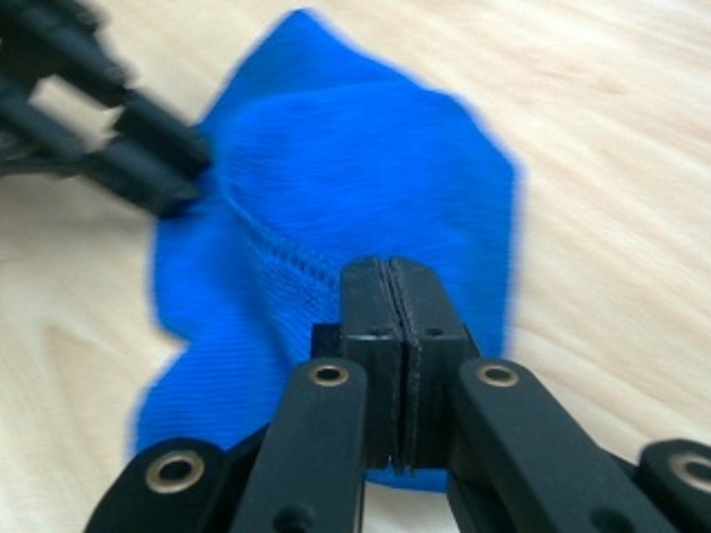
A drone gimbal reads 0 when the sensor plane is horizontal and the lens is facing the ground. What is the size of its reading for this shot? 35 degrees
